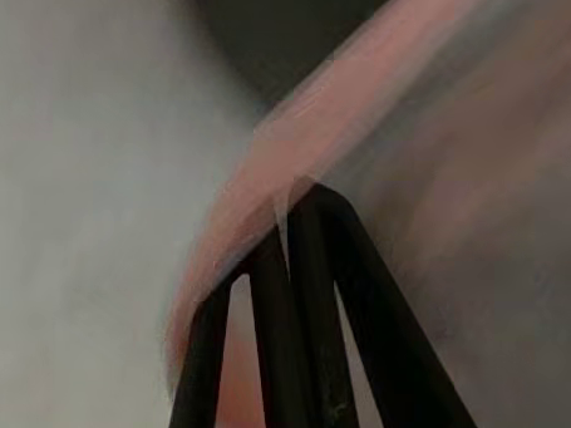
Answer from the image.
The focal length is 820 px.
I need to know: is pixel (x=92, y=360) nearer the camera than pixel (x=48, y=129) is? no
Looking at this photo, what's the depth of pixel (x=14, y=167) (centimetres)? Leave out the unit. 30.1
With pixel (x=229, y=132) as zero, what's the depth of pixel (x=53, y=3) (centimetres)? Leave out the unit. -5.6
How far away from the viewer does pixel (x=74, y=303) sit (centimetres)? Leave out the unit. 34.1
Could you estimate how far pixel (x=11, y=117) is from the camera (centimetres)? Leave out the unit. 29.2
